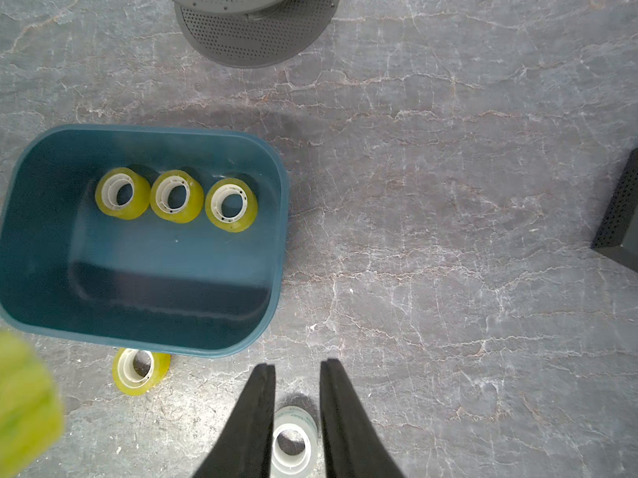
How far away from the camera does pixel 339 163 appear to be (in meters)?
0.274

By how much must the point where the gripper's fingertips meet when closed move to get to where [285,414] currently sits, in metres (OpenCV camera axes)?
(-0.022, 0.093, 0.136)

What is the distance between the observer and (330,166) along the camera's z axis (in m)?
0.274

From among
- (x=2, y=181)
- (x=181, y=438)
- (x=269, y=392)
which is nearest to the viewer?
(x=269, y=392)

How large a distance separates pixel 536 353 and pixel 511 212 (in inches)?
4.63

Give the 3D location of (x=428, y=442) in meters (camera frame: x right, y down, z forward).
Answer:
(0.092, 0.162, 0.242)

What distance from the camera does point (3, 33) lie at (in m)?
0.305

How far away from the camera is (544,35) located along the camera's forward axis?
0.942ft

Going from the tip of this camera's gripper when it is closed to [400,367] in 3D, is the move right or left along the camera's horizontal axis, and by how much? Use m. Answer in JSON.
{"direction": "right", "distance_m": 0.079}

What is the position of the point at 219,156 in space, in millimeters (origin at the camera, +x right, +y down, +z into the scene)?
(-94, -72, 242)

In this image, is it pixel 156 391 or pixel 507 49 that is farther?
pixel 507 49

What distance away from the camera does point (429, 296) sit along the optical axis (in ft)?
0.843

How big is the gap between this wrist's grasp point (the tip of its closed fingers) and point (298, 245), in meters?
0.174

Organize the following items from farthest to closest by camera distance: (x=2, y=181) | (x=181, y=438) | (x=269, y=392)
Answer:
(x=2, y=181), (x=181, y=438), (x=269, y=392)

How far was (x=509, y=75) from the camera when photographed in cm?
28.3

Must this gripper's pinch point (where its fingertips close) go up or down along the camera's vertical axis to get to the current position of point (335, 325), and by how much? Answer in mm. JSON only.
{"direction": "down", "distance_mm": 27}

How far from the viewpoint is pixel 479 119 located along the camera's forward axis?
0.277 metres

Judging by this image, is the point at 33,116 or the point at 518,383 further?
the point at 33,116

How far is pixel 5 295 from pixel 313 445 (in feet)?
0.925

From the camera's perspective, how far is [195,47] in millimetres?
293

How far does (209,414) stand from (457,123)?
0.356 meters

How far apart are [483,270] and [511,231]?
0.043 meters

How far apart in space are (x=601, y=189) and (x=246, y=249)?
0.335 meters

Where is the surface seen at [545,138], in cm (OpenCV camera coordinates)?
(21.6, -9.1, 27.4)

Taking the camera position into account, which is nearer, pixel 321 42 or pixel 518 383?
pixel 518 383

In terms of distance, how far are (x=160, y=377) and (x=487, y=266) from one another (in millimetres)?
318

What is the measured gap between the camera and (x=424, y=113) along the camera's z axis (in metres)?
0.279
